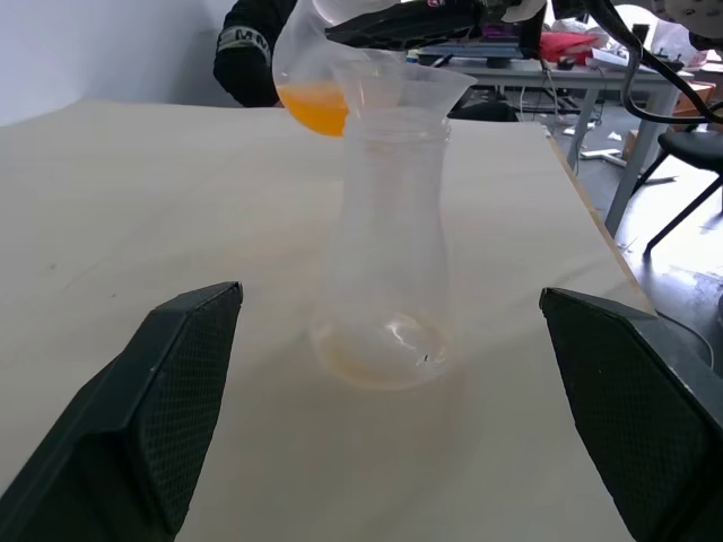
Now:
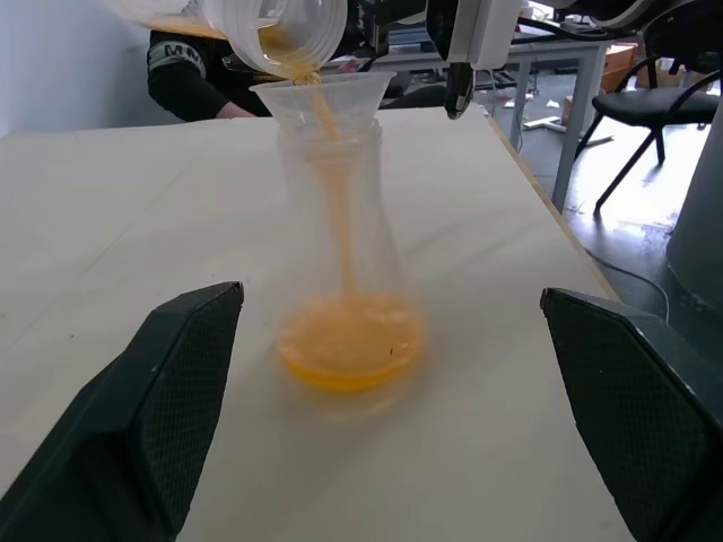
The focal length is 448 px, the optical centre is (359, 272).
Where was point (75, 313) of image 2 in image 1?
[117, 272]
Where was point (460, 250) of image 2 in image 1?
[508, 265]
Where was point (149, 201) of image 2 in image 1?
[202, 176]
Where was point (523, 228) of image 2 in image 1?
[577, 253]
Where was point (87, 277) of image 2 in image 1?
[134, 240]
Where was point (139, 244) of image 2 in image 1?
[187, 215]
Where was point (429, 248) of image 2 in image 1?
[476, 260]
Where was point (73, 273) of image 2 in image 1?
[121, 235]
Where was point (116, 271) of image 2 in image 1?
[162, 238]
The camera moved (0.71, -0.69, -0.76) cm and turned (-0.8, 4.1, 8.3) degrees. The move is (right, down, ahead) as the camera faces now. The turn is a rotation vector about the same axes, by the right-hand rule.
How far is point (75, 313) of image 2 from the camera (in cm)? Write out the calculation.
In image 1: (117, 272)
Lens distortion: small
With the camera's turn undone = (117, 272) rotated by (0.8, -4.1, -8.3) degrees = (76, 304)
Shift in y = 304 - 313 = -9 px, too small to triangulate
Estimated depth: about 32.3 cm
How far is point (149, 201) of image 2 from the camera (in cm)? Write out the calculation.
In image 1: (202, 176)
Lens distortion: small
With the camera's turn undone = (202, 176) rotated by (0.8, -4.1, -8.3) degrees = (151, 193)
Shift in y = 193 - 201 = -8 px, too small to triangulate
Estimated depth: about 49.0 cm
